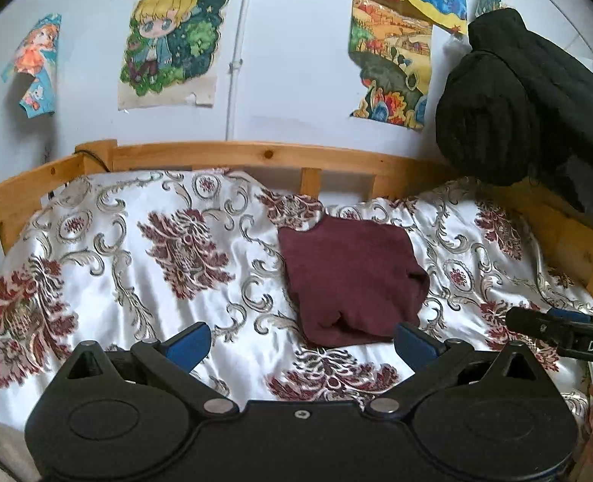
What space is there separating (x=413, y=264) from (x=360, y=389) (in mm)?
275

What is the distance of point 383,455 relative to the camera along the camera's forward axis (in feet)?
0.134

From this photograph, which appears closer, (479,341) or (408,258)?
(479,341)

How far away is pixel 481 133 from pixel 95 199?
0.719 m

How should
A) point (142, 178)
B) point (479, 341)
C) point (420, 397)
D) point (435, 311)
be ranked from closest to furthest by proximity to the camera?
point (420, 397)
point (479, 341)
point (435, 311)
point (142, 178)

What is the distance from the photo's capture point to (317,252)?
1.666ft

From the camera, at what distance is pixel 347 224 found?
0.578m

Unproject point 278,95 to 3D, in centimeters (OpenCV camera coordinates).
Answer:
(-4.5, -36.5, 64.6)

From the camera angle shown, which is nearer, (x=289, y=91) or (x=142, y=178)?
(x=142, y=178)

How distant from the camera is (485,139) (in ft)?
1.480

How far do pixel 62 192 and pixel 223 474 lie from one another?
1.876 feet

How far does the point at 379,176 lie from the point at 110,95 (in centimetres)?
74.2

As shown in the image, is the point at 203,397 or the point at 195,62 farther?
the point at 195,62

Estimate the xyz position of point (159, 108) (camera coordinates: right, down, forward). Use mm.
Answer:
(-340, -333, 593)

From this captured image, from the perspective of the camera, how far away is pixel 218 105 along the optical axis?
2.058ft

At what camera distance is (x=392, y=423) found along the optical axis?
0.167 ft

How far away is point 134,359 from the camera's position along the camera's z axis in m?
0.079

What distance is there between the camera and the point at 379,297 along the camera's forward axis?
0.430 meters

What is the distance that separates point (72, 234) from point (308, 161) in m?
0.519

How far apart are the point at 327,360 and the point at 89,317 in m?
0.295

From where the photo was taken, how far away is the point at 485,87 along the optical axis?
16.17 inches

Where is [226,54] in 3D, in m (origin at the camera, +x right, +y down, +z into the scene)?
(-0.172, -0.462, 0.574)

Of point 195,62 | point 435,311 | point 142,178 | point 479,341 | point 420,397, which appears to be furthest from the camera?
point 195,62
